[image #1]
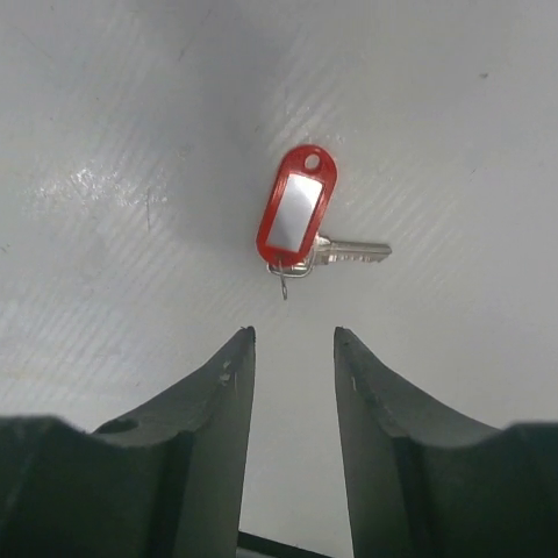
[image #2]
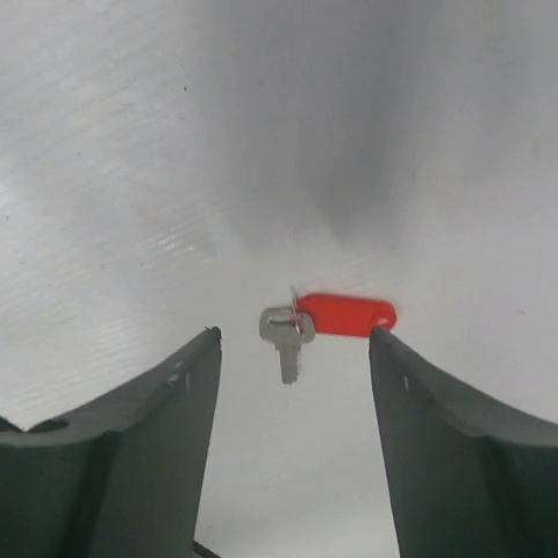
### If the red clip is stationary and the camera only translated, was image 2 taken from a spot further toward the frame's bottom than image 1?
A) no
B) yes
A) no

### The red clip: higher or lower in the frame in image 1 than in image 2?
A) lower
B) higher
B) higher

